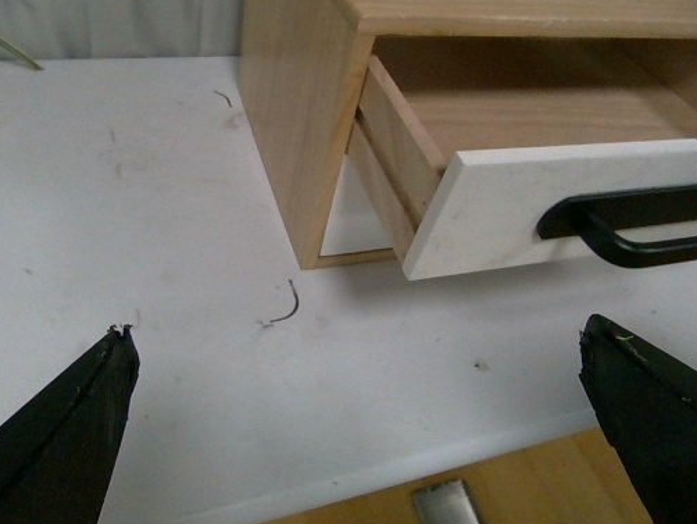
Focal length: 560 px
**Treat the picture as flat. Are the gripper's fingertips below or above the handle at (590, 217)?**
below

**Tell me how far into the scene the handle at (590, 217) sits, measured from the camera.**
26.1 cm

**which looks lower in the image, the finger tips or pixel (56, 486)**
pixel (56, 486)

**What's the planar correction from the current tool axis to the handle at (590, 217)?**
13.2 cm right and 6.6 cm down

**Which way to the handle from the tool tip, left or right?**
right

